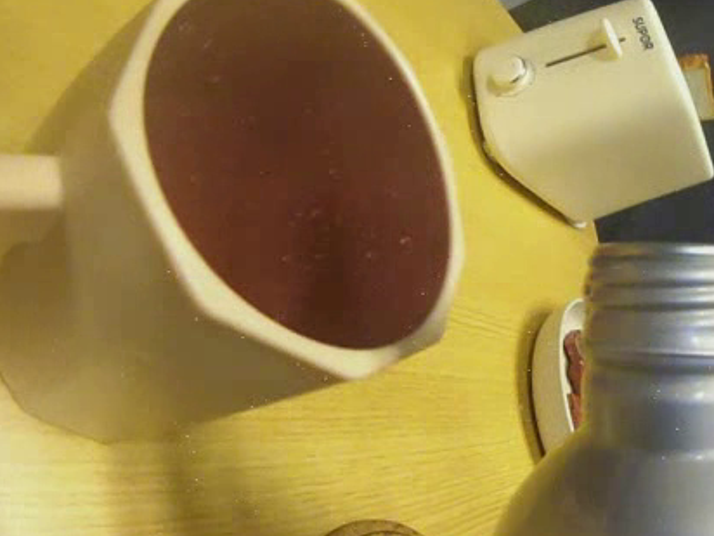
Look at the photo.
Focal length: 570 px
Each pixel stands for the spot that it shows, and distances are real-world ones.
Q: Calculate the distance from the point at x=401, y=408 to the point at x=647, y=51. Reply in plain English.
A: Straight-line distance, the point at x=401, y=408 to the point at x=647, y=51: 30.1 cm.
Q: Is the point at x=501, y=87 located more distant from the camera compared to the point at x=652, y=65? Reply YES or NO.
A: YES.
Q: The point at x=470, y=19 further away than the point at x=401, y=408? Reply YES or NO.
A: YES.
